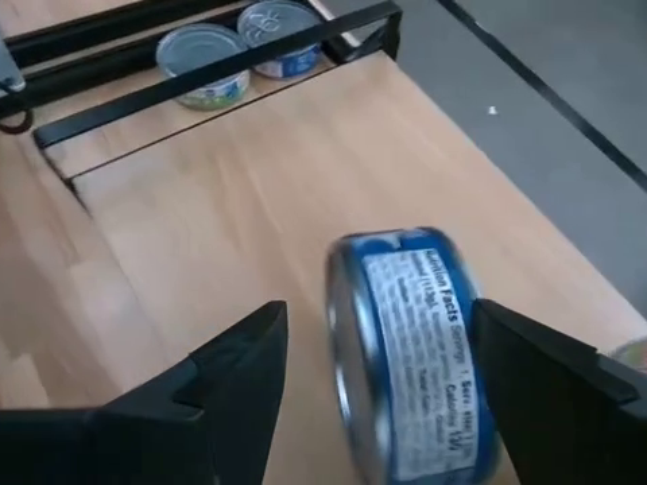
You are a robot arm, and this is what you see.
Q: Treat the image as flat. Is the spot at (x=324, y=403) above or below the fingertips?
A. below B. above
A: A.
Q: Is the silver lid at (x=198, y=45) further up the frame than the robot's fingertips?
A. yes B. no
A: A.
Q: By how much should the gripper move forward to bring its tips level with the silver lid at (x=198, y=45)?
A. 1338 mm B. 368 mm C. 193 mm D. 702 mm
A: B.
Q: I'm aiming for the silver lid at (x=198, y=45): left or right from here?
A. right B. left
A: B.
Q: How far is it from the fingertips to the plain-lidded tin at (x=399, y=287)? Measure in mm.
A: 11 mm
